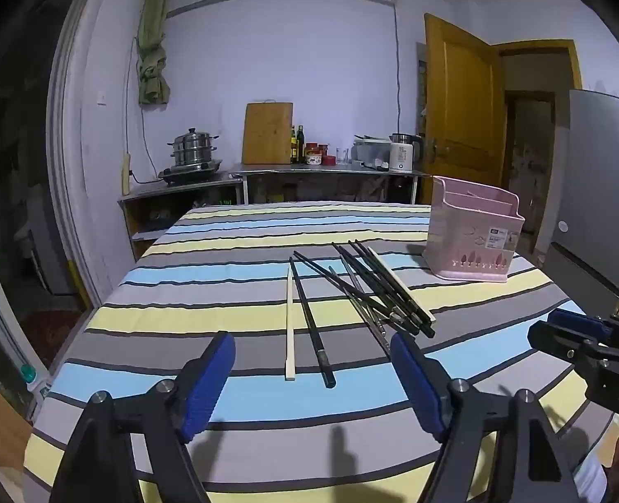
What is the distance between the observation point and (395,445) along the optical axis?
0.13 meters

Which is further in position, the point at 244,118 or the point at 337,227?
the point at 244,118

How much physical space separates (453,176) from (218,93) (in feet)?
5.67

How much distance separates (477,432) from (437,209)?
0.36 m

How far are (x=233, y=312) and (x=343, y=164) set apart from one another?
5.138ft

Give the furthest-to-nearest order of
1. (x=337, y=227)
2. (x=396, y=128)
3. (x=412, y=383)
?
(x=396, y=128) > (x=337, y=227) > (x=412, y=383)

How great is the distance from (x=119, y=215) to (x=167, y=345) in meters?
1.31

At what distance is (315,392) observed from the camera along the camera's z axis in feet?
0.60

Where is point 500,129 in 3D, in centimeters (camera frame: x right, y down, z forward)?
(154.5, -103.0, 144.7)

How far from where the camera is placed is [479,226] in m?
0.30

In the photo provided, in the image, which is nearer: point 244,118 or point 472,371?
point 472,371

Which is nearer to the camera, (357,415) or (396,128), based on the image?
(357,415)

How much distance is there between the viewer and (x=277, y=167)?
139.9 cm

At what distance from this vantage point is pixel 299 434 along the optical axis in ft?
0.48

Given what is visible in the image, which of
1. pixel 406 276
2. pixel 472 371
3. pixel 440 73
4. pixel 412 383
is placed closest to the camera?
pixel 412 383

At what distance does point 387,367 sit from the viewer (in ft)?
0.67

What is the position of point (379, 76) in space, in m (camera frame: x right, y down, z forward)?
(0.509, -1.312, 1.509)

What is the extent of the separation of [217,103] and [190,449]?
182.6 cm

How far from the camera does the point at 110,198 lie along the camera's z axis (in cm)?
101.3

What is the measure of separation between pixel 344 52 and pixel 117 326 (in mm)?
1988

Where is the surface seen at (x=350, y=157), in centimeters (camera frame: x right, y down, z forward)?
(28.9, -67.9, 172.1)

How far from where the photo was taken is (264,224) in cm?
53.6

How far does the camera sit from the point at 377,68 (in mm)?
1476
